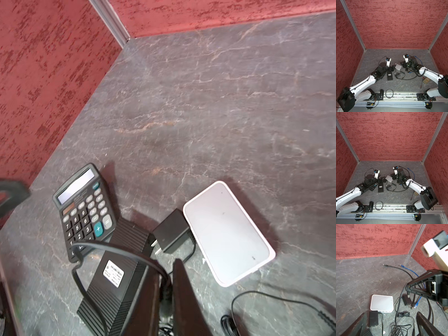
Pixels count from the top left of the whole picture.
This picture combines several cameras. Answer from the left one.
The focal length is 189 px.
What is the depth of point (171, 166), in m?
0.337
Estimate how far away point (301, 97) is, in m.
0.274
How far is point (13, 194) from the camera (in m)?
0.153
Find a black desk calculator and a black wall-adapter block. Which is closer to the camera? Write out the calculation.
Black desk calculator: at (84, 209), depth ~ 36.8 cm
Black wall-adapter block: at (171, 231), depth ~ 25.9 cm
Comparison: 25.9 < 36.8
Closer to the camera: black wall-adapter block
